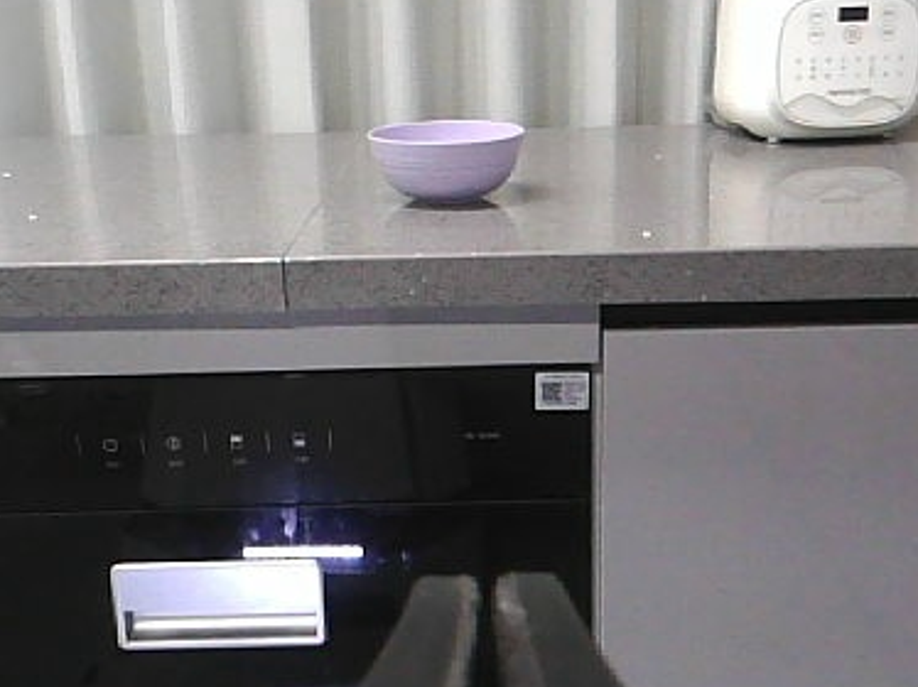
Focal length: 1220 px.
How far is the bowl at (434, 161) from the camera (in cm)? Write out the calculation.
True span: about 11.4 cm
Endpoints: (376, 161), (516, 161)
Apparent span = 516 - 376 = 140 px
Distance from the camera = focal length * true span / apparent span = 1220 * 11.4 / 140 = 99.3 cm
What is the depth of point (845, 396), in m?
0.89
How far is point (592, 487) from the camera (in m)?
0.92
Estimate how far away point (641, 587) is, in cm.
94.7
